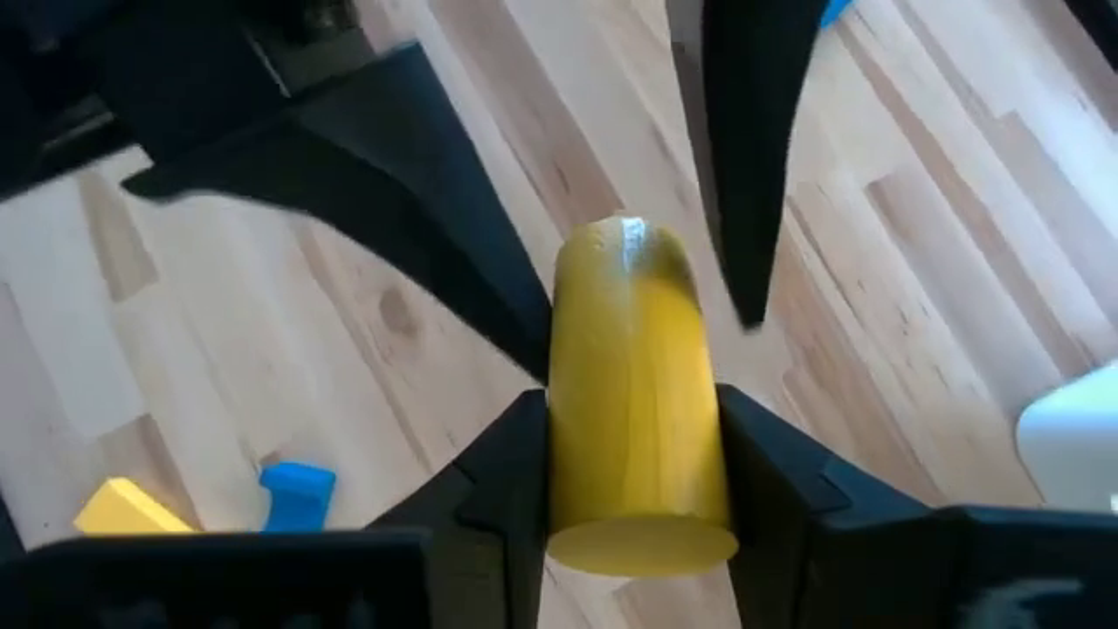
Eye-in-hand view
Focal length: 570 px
Splitting the picture with one vertical line so the cylinder @ (638,470) and the yellow bar block @ (123,512) land on different sides, which side gets the yellow bar block @ (123,512): left or right? Answer: left
Swinging the camera left or right: which one points it more at the yellow bar block @ (123,512)? Answer: left
